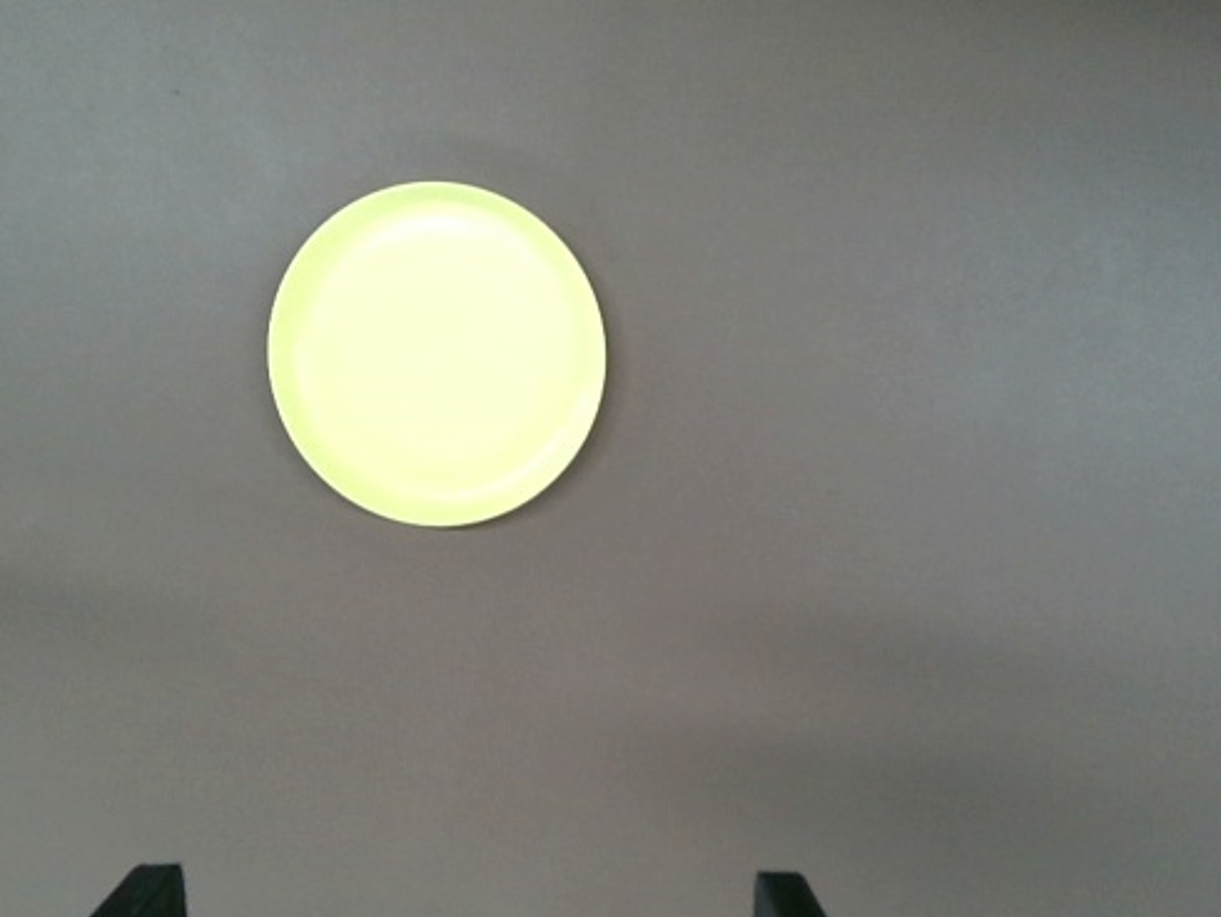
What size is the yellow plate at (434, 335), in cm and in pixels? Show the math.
Real size ~ 18.4 cm
Edge pixels: (437, 183), (437, 524)
Size in the image = 524 - 183 = 341 px
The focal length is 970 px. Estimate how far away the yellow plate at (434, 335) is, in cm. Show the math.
Distance from the camera = focal length * real size / size in the image = 970 * 18.4 / 341 = 52.3 cm
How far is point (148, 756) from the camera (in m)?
0.59
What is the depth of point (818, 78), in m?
0.50
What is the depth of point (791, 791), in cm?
58.1
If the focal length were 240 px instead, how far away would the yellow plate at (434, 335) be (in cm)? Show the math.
Distance from the camera = focal length * real size / size in the image = 240 * 18.4 / 341 = 13.0 cm
